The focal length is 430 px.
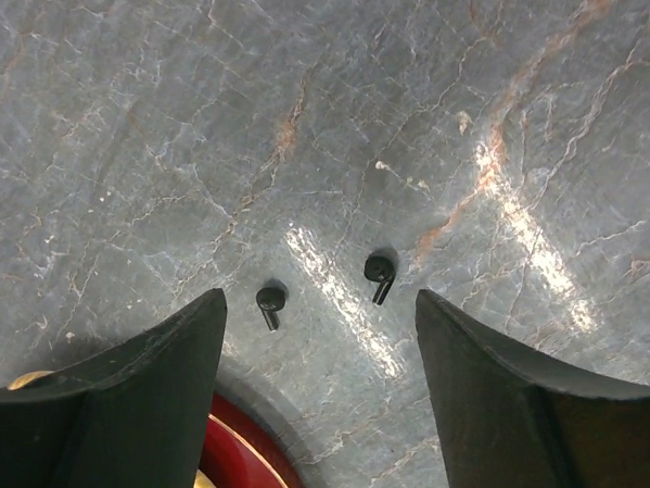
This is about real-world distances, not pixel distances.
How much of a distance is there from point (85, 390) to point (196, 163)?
0.680 feet

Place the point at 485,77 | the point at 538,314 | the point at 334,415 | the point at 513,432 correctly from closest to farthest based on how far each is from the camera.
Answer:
the point at 513,432 < the point at 485,77 < the point at 538,314 < the point at 334,415

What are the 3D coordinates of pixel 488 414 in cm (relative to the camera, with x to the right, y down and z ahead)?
(3.3, 3.4, 8.5)

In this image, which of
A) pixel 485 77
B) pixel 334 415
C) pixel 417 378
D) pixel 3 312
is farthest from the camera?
pixel 3 312

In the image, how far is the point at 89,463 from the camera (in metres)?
0.065

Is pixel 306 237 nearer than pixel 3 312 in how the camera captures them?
Yes

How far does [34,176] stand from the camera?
286 mm

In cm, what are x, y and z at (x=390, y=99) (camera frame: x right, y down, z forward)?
(3.4, -7.6, 22.3)

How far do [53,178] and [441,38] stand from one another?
25.9 cm

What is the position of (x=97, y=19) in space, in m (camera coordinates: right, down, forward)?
(-0.134, -0.132, 0.244)

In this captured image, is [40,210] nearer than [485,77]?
No

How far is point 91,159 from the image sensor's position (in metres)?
0.272

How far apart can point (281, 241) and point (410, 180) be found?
0.280 feet

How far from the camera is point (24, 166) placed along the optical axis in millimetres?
286

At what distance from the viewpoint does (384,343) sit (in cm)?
26.5

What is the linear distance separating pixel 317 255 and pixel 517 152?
0.406 ft

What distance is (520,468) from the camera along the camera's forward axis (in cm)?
7.2

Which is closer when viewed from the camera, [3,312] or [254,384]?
[254,384]

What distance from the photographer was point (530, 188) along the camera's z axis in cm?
22.0

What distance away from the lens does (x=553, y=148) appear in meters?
0.212

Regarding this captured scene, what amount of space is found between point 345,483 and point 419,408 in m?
0.087

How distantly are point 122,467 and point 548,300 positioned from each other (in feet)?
0.746

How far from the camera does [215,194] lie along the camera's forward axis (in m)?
0.260
